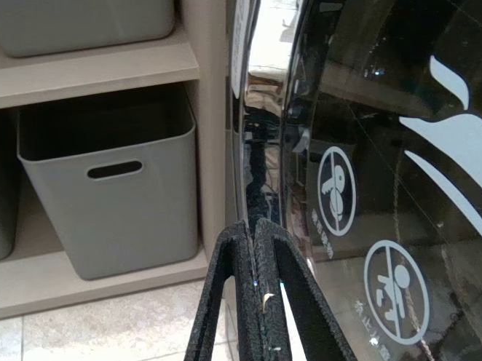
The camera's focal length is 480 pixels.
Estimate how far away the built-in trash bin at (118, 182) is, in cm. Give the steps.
Real size ≈ 23.5 cm
Endpoints: (39, 195), (195, 171)
Size in pixels = √((195 - 39)² + (195 - 171)²) = 158 px
Depth = focal length × real size / size in pixels = 480 × 23.5 / 158 = 71.4 cm
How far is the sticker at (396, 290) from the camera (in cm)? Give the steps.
Real size ≈ 5.1 cm
Endpoints: (385, 240), (408, 344)
Size in pixels = √((408 - 385)² + (344 - 240)²) = 107 px
Depth = focal length × real size / size in pixels = 480 × 5.1 / 107 = 22.9 cm
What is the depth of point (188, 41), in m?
0.628
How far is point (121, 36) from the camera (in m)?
0.620
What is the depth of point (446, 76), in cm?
17.6
